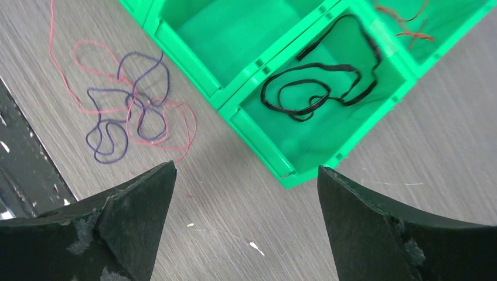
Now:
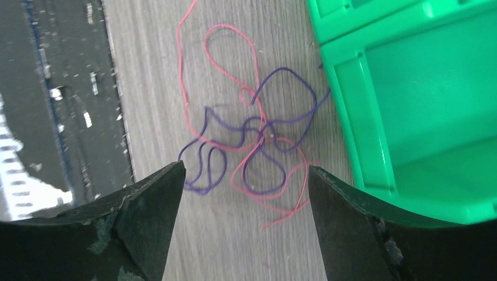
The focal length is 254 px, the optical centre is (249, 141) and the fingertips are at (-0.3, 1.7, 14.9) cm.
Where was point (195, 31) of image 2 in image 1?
[66, 55]
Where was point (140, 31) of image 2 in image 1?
[25, 69]
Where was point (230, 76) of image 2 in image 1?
[103, 74]
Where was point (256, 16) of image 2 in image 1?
[104, 32]
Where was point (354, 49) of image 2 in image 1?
[156, 19]
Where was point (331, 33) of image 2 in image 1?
[143, 16]
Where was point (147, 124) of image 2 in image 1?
[55, 130]
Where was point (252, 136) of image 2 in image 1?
[136, 107]
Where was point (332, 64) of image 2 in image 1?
[153, 35]
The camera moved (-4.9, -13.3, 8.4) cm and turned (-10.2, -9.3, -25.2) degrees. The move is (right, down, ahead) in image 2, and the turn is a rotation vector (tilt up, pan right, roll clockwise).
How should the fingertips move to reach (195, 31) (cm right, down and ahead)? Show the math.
Match in image 1: (66, 55)
Lens distortion: small
With the camera's turn undone = (66, 55) rotated by (10.2, 9.3, 25.2) degrees = (169, -52)
Shift in y = -52 - 31 = -83 px
Pixels from centre = -52 - 141 = -193 px
Depth = (focal length * move down - pixels from centre * move ahead) / shift = (254 * (-13.3) - (-193) * 8.4) / (-83) = (-3378.2 - (-1621.2)) / (-83) = -1757 / (-83) = 21.2 cm
Right of the camera = (x - centre x) * depth / focal length = (195 - 249) * 21.2 / 254 = -4.5 cm
Down from the camera = (y - centre y) * depth / focal length = (31 - 141) * 21.2 / 254 = -9.2 cm
Offset = (right, down, depth) - fingertips = (-4.5, -9.2, 21.2) - (-0.3, 1.7, 14.9) = (-4.2, -10.9, 6.3) cm
Between the fingers? no
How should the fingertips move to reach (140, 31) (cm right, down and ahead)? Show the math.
Match in image 1: (25, 69)
Lens distortion: small
With the camera's turn undone = (25, 69) rotated by (10.2, 9.3, 25.2) degrees = (130, -52)
Shift in y = -52 - 31 = -83 px
Pixels from centre = -52 - 141 = -193 px
Depth = (focal length * move down - pixels from centre * move ahead) / shift = (254 * (-13.3) - (-193) * 8.4) / (-83) = (-3378.2 - (-1621.2)) / (-83) = -1757 / (-83) = 21.2 cm
Right of the camera = (x - centre x) * depth / focal length = (140 - 249) * 21.2 / 254 = -9.1 cm
Down from the camera = (y - centre y) * depth / focal length = (31 - 141) * 21.2 / 254 = -9.2 cm
Offset = (right, down, depth) - fingertips = (-9.1, -9.2, 21.2) - (-0.3, 1.7, 14.9) = (-8.8, -10.9, 6.3) cm
Between the fingers? no
